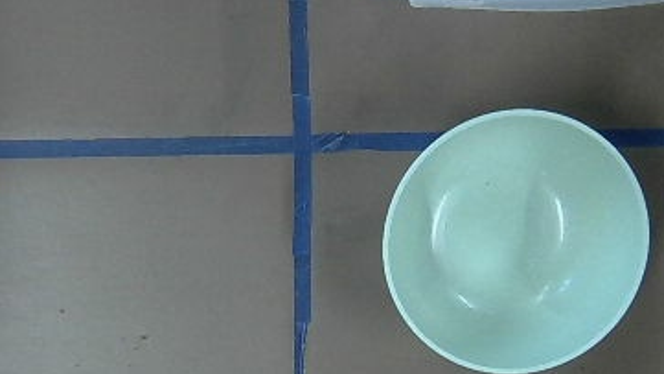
0.08 m wide hole, the green bowl @ (515, 234) pass or not
(Y/N)
N
